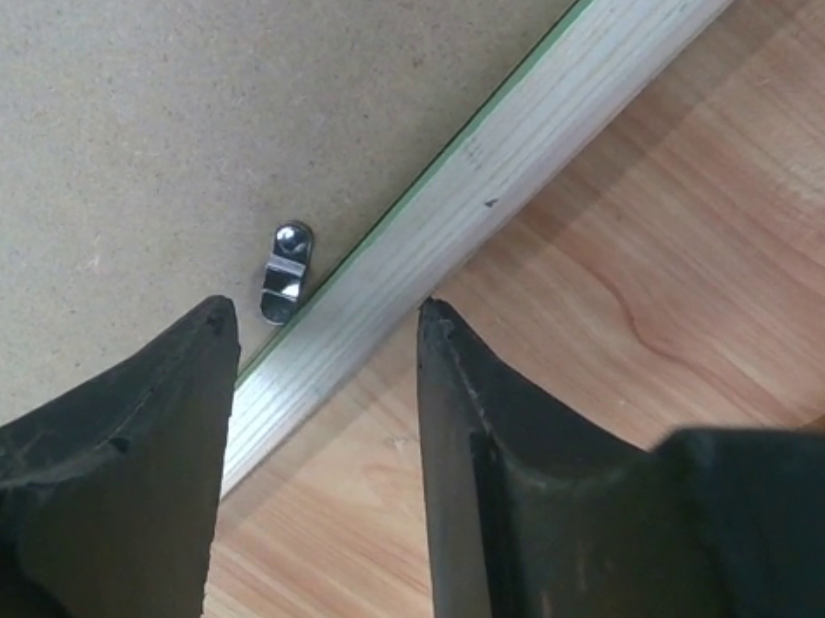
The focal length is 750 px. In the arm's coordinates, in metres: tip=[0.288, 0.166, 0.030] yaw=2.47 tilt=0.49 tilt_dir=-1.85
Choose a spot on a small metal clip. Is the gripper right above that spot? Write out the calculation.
Small metal clip: at (285, 278)
Going straight down, the gripper lands at: (327, 294)
Offset right in the picture ≈ -0.010 m
Offset up in the picture ≈ 0.002 m
Picture right, in the arm's axes = (cos(yaw), sin(yaw)) = (cos(2.47), sin(2.47)) = (-0.783, 0.622)
Picture up, in the arm's axes = (-sin(yaw), cos(yaw)) = (-0.622, -0.783)
Move = offset right × picture right + offset up × picture up = -0.010 × (-0.783, 0.622) + 0.002 × (-0.622, -0.783) = (0.007, -0.008) m
Target = tip + move = (0.288, 0.166) + (0.007, -0.008) = (0.295, 0.158) m
Length of the move = √(0.007² + (-0.008)²) = 0.011 m
Lined up (within 0.02 m)? 0.011 < 0.02, so yes
